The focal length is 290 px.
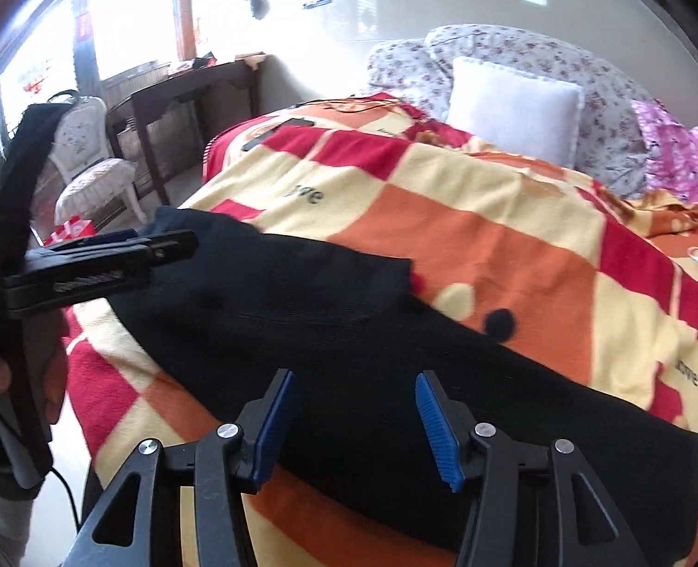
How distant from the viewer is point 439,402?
88mm

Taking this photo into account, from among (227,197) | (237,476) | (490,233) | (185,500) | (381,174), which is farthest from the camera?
(227,197)

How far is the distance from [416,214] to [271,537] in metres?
0.282

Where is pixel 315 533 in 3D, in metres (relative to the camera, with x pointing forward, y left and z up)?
(0.095, 0.016, -0.117)

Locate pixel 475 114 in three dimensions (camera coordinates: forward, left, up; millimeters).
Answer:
(607, -330, 455)

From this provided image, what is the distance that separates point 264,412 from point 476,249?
22.0 cm

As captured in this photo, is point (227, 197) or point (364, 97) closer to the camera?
point (227, 197)

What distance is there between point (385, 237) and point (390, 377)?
0.148m

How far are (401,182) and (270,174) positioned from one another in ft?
0.571

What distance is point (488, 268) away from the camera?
0.217 m

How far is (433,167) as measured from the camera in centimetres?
28.7

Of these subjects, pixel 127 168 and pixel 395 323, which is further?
pixel 127 168

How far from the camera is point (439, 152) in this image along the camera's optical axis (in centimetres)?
29.0

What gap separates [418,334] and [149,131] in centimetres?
246.7

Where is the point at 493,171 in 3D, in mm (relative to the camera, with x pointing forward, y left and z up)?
(261, -153, 122)

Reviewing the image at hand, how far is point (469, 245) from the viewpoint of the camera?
24.0cm

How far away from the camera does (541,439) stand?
10.9cm

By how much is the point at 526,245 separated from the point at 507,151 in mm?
506

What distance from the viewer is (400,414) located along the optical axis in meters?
0.124

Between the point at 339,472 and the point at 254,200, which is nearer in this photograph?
the point at 339,472

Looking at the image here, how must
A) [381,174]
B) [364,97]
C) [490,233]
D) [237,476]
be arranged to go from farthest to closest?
[364,97] > [381,174] > [490,233] > [237,476]

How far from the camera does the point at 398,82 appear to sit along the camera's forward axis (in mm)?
804

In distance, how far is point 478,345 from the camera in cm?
14.7
